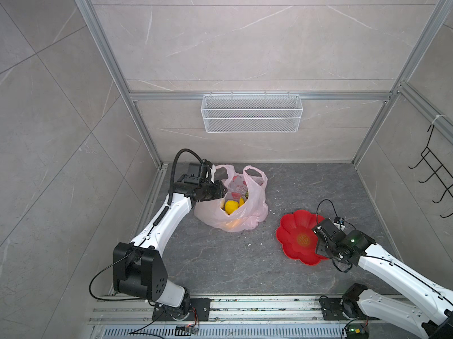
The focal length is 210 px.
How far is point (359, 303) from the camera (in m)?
0.62
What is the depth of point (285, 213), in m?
1.01
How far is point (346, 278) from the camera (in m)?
0.82
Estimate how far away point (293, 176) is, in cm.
116.7
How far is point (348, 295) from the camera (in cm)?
67.9
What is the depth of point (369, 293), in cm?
63.4
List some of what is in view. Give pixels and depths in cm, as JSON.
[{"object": "black wire hook rack", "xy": [448, 184], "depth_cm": 71.3}]
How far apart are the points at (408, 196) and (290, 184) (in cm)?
52.0
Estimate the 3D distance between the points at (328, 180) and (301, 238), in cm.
40.3
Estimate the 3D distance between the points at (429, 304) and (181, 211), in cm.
58.9
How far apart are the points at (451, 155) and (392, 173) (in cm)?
27.7
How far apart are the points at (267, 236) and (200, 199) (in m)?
0.42
